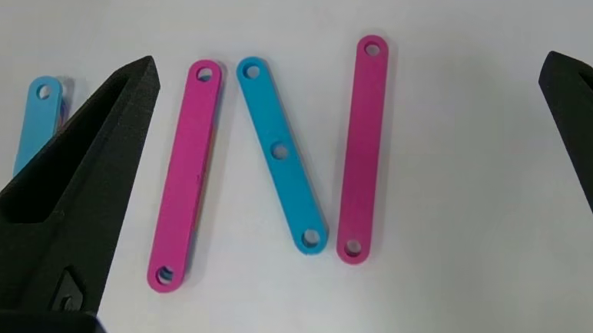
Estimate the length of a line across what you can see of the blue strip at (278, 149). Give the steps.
True span ≈ 11.6 cm
Endpoints: (245, 59), (316, 252)
Span in the image = √((316 - 245)² + (252 - 59)²) = 206 px
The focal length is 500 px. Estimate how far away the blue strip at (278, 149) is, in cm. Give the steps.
Distance = focal length × true span / span in the image = 500 × 11.6 / 206 = 28.2 cm
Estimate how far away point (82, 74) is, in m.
0.310
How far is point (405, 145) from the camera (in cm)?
27.7
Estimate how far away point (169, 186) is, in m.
0.273
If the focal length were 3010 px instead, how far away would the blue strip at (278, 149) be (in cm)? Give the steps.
Distance = focal length × true span / span in the image = 3010 × 11.6 / 206 = 169.5 cm
